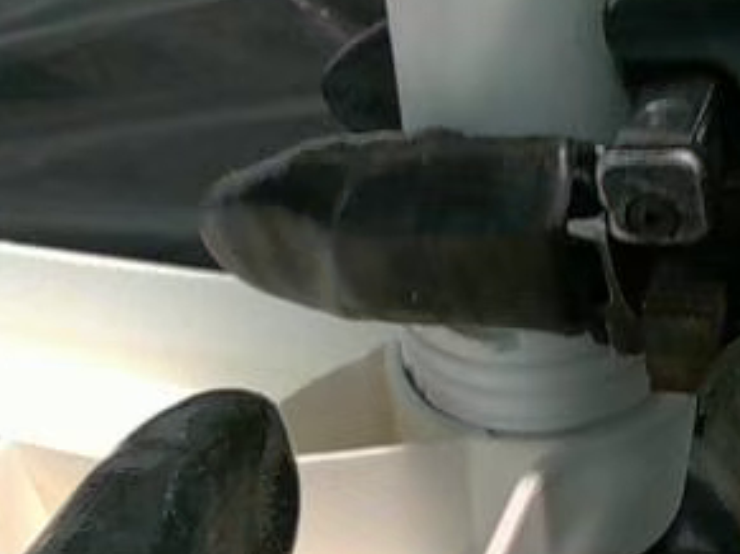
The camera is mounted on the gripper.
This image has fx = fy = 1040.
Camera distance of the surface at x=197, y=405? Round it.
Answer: Depth: 0.09 metres.
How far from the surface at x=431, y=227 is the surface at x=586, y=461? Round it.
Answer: That's roughly 0.06 metres.
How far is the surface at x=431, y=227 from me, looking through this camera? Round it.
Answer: The camera is 0.14 metres from the surface at x=431, y=227.
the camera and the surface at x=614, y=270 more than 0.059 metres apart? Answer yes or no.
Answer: yes
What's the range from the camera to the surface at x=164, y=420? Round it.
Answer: 0.09 metres from the camera.
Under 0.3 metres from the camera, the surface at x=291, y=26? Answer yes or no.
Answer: no
